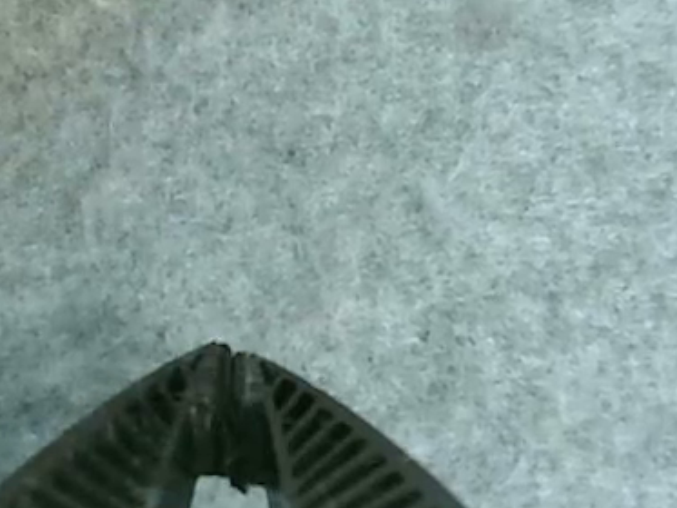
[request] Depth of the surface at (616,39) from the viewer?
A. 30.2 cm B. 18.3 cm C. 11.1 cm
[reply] B.
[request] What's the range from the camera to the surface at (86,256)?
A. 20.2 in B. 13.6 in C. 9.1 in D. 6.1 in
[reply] D.
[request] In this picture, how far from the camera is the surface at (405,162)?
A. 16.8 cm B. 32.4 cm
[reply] A.
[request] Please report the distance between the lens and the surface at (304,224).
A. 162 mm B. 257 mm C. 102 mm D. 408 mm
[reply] A.
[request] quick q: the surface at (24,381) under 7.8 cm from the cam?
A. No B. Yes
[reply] A.
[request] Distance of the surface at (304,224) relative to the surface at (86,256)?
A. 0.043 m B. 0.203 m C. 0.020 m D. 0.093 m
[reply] A.
